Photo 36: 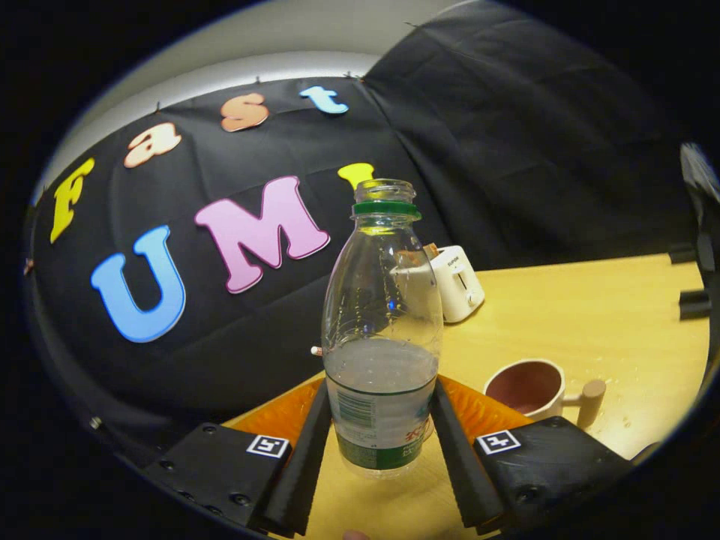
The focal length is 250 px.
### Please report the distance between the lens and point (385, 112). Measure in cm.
102.9

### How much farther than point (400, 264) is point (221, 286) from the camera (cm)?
47.2

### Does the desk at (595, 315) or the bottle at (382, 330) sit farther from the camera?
desk

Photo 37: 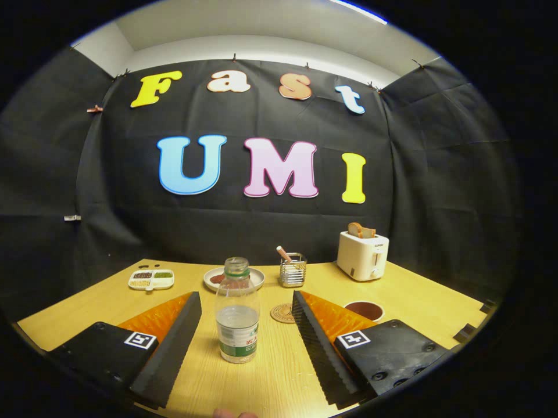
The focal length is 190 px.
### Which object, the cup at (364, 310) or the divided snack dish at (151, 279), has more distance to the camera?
divided snack dish

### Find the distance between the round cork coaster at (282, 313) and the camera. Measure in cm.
38.7

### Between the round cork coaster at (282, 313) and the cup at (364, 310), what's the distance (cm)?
19.9

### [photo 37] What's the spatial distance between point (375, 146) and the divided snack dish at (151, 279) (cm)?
132.7

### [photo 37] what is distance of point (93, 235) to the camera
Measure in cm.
59.8

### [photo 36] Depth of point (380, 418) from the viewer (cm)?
9.8

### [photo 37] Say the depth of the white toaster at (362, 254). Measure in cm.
56.9

